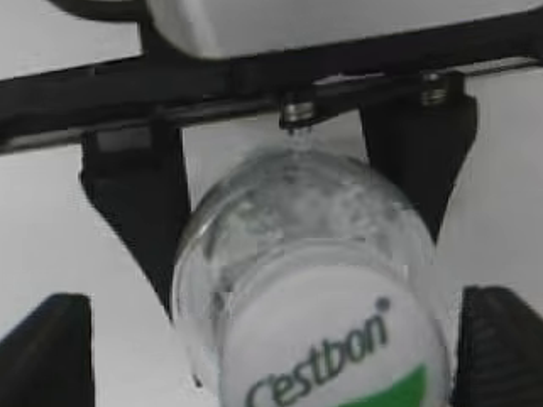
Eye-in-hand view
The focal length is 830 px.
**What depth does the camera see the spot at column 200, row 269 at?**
Maybe 16.4 cm.

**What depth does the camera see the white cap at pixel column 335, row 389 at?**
Maybe 10.8 cm.

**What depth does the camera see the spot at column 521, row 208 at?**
Maybe 28.7 cm.

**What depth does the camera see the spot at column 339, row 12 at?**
Maybe 13.2 cm.

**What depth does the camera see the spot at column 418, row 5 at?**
Maybe 13.4 cm.

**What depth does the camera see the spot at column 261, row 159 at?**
Maybe 18.5 cm.

